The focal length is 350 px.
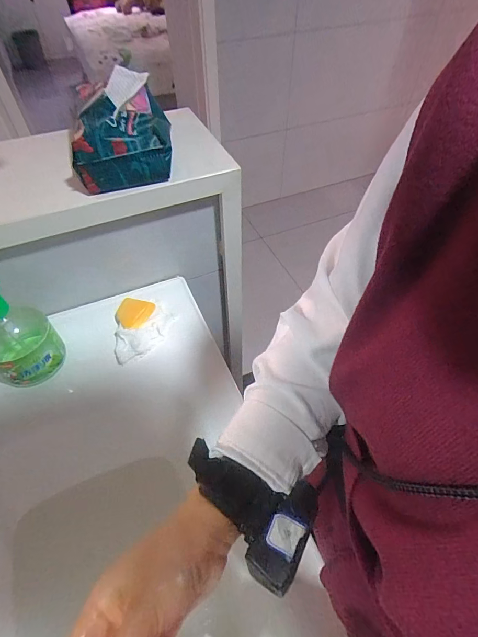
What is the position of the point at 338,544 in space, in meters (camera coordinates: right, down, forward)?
(0.083, 0.189, 0.295)

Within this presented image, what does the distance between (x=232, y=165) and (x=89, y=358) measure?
34.4 centimetres

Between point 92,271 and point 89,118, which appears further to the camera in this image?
point 92,271

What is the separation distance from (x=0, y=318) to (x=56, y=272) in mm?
111

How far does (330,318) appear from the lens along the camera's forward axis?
0.291 m

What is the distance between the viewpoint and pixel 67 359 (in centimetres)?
50.6

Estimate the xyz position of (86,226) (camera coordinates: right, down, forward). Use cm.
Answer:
(-19.5, -11.7, 45.2)

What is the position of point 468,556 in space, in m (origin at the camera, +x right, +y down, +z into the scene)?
(0.093, 0.096, 0.143)

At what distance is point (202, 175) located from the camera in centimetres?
47.1

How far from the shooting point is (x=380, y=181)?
0.230 metres

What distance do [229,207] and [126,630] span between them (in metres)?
0.480

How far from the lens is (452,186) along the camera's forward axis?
0.167 metres

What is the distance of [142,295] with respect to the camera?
565mm

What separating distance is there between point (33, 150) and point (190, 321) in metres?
0.334

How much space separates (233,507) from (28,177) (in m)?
0.474

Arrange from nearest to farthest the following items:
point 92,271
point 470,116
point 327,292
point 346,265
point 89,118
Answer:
point 470,116 → point 346,265 → point 327,292 → point 89,118 → point 92,271

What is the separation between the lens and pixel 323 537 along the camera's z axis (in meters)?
0.313

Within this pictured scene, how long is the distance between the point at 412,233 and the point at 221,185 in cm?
35.5

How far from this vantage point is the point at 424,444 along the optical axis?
16.8cm

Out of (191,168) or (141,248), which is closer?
(191,168)

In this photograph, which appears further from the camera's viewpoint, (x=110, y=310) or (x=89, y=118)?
(x=110, y=310)

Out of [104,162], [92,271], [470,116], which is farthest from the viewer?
[92,271]

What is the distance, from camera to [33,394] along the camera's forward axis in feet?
1.544
